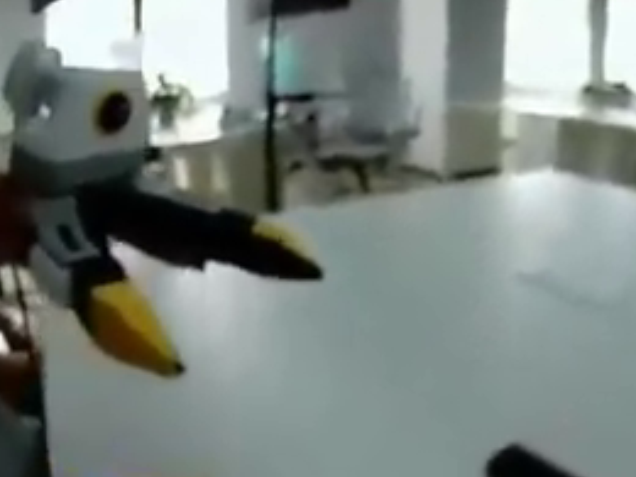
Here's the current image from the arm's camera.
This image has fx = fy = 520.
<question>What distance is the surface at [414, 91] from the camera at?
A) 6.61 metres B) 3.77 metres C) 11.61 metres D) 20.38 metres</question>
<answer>B</answer>
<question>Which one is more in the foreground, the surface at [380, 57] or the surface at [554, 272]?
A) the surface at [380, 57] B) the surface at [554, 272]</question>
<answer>B</answer>
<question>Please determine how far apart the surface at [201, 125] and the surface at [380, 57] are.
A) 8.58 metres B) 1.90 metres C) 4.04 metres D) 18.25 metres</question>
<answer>B</answer>
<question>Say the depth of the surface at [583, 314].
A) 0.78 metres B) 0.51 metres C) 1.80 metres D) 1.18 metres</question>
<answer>B</answer>
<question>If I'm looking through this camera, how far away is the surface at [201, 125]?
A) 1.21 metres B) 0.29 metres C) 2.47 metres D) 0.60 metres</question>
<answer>C</answer>
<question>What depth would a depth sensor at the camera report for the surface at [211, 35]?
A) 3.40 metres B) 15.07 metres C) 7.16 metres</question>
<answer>A</answer>
